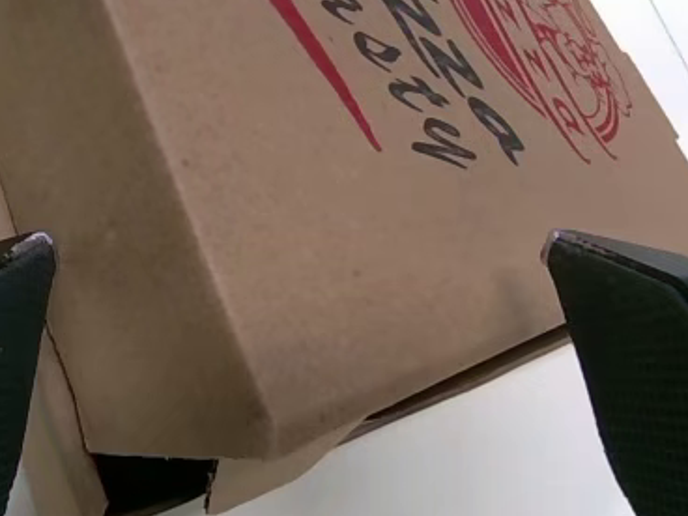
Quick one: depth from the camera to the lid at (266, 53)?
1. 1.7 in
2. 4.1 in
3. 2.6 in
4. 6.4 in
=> 2.
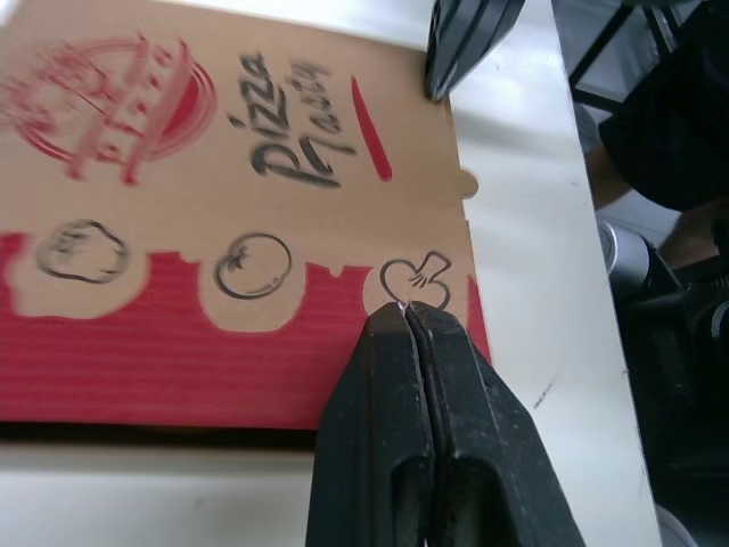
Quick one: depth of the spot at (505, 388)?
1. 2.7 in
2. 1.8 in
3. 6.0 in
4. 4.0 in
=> 1.
